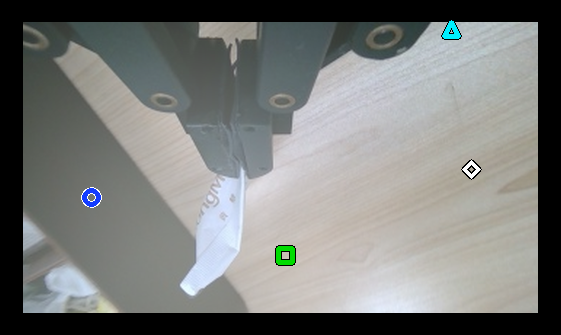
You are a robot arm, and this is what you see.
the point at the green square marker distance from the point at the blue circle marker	4.1 in.
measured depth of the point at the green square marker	7.2 in.
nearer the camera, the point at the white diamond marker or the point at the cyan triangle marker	The point at the cyan triangle marker.
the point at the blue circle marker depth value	5.4 in.
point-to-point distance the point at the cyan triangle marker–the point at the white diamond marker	2.5 in.
